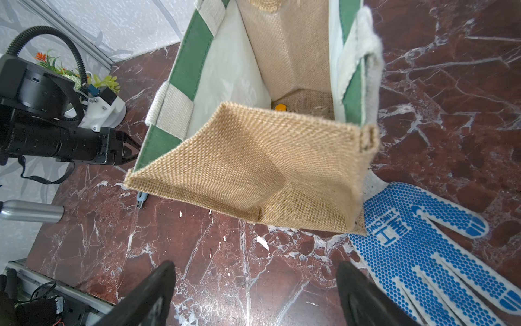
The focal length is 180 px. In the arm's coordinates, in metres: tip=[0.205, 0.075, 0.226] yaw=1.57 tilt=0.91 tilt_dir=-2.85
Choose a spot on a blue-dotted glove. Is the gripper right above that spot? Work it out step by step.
Blue-dotted glove: pixel (418, 264)
Spot straight below the gripper: (305, 253)
Gap right in the picture ~ 0.142 m
Gap up in the picture ~ -0.010 m
Picture right, in the arm's axes = (cos(yaw), sin(yaw)) = (cos(1.57), sin(1.57)) = (0.001, 1.000)
Picture up, in the arm's axes = (-sin(yaw), cos(yaw)) = (-1.000, 0.001)
Move = gap right * picture right + gap up * picture up = 0.142 * (0.001, 1.000) + (-0.010) * (-1.000, 0.001) = (0.010, 0.142) m
New position = tip + move = (0.205, 0.075) + (0.010, 0.142) = (0.215, 0.217) m
Length of the move = sqrt(0.010**2 + 0.142**2) = 0.142 m
Lined up (within 0.02 m)? 0.142 >= 0.02, so no
